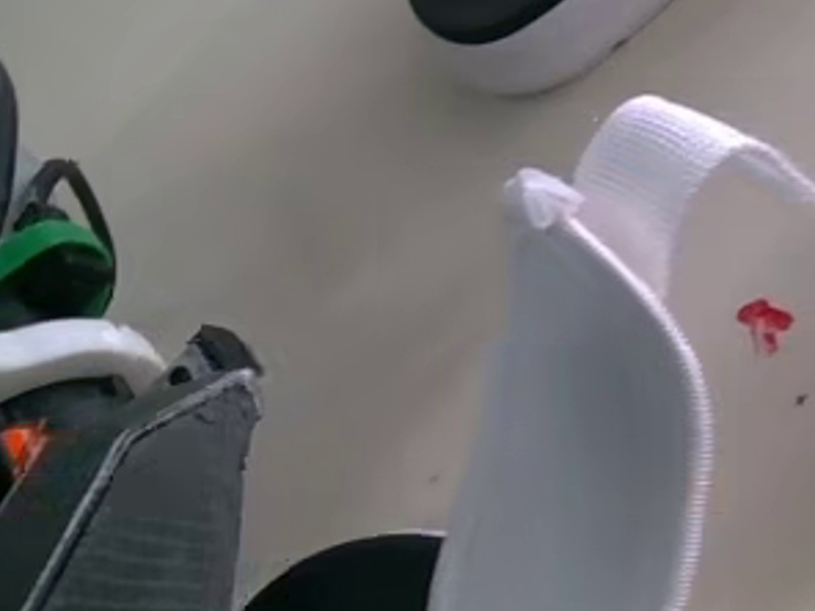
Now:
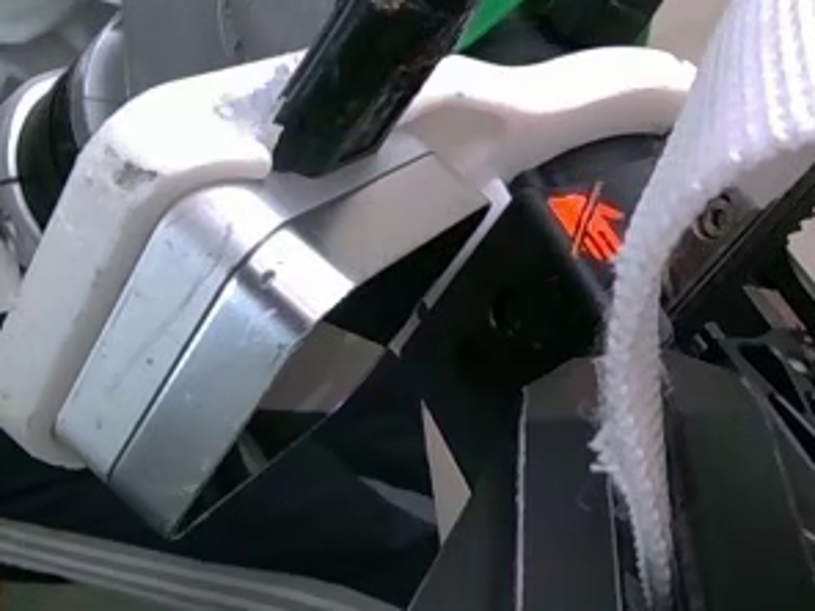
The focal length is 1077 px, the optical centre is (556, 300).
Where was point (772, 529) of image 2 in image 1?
on the gripper
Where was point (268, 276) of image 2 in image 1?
out of view
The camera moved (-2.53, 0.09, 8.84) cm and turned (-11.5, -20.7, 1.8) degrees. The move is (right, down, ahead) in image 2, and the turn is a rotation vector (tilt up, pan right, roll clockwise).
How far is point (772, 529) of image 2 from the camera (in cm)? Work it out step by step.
In image 1: it moves with the camera, so can't triangulate
Depth ≈ 6.6 cm
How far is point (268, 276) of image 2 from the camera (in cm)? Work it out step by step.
In image 1: out of view, so can't triangulate
Depth ≈ 10.0 cm
